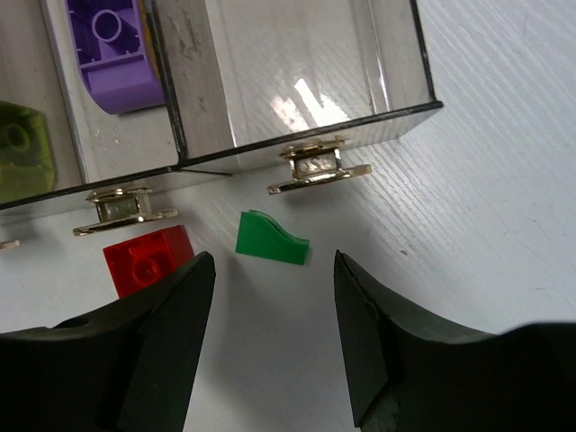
**Question:** If I'm looking through this camera, how far away is the point at (518, 260)?
Options: 0.16 metres | 0.07 metres | 0.04 metres | 0.02 metres
**Answer:** 0.16 metres

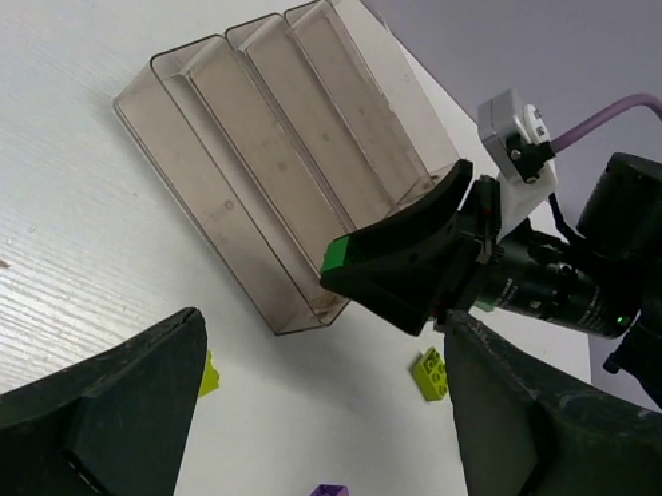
**Question:** If I'm looking through this camera, how far away is the point at (573, 195)?
Options: 0.91 metres | 1.60 metres
**Answer:** 0.91 metres

